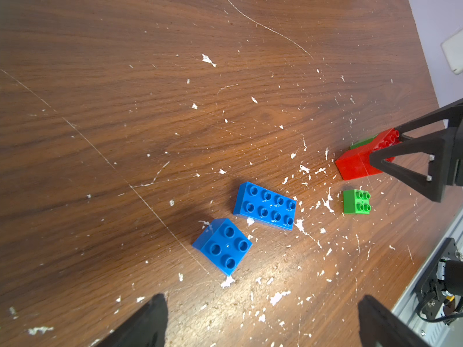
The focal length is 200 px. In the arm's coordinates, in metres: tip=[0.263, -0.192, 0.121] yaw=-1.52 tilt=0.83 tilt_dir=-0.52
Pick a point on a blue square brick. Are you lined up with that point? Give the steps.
Blue square brick: at (222, 242)
Spot straight below the gripper: (218, 267)
Error right in the picture ≈ 0.003 m
Error up in the picture ≈ 0.017 m
Picture right, in the arm's axes = (cos(yaw), sin(yaw)) = (cos(-1.52), sin(-1.52)) = (0.051, -0.999)
Picture up, in the arm's axes = (-sin(yaw), cos(yaw)) = (0.999, 0.051)
Move = error right * picture right + error up * picture up = 0.003 * (0.051, -0.999) + 0.017 * (0.999, 0.051) = (0.017, -0.002) m
Goal = tip + move = (0.263, -0.192) + (0.017, -0.002) = (0.280, -0.194) m
Length of the move = sqrt(0.017^2 + (-0.002)^2) = 0.017 m
Lined up (within 0.02 m)? 0.017 < 0.02, so yes
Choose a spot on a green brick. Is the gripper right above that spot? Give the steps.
Green brick: at (356, 198)
Spot straight below the gripper: (218, 267)
Error right in the picture ≈ 0.203 m
Error up in the picture ≈ 0.063 m
Picture right, in the arm's axes = (cos(yaw), sin(yaw)) = (cos(-1.52), sin(-1.52)) = (0.051, -0.999)
Picture up, in the arm's axes = (-sin(yaw), cos(yaw)) = (0.999, 0.051)
Move = error right * picture right + error up * picture up = 0.203 * (0.051, -0.999) + 0.063 * (0.999, 0.051) = (0.073, -0.200) m
Goal = tip + move = (0.263, -0.192) + (0.073, -0.200) = (0.336, -0.392) m
Length of the move = sqrt(0.073^2 + (-0.200)^2) = 0.213 m
Lined up (within 0.02 m)? 0.213 >= 0.02, so no
